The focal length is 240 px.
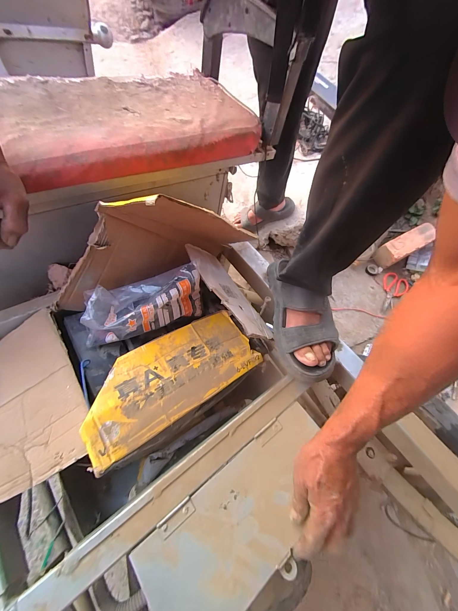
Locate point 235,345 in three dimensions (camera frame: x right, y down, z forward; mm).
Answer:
(13, 79, 470)

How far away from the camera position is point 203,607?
275 mm

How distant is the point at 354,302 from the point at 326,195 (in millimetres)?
887

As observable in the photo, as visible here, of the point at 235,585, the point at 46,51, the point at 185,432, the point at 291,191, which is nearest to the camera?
the point at 235,585

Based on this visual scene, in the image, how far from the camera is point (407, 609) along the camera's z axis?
0.712 m

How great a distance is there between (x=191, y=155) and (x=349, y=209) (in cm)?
34.4

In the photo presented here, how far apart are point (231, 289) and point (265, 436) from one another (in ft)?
0.939

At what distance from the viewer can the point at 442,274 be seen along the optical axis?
0.729 feet

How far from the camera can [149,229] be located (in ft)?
1.500

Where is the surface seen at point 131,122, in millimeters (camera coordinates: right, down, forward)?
(-186, -350, 458)

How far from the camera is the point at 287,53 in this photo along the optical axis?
1.368 feet

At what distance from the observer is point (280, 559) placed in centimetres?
30.9

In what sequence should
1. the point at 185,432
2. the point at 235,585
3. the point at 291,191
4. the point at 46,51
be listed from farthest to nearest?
1. the point at 291,191
2. the point at 46,51
3. the point at 185,432
4. the point at 235,585

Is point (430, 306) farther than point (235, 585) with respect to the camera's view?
No

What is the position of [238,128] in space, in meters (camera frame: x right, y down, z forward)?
(0.021, -0.377, 0.508)

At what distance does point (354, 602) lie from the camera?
712 mm

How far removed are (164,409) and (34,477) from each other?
0.182 m

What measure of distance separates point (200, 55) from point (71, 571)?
94.30 inches

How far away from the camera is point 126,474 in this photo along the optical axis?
484mm

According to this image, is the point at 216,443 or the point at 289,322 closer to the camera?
the point at 216,443

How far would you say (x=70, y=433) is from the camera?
340 mm

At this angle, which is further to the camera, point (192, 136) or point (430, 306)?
point (192, 136)

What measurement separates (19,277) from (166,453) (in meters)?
0.453
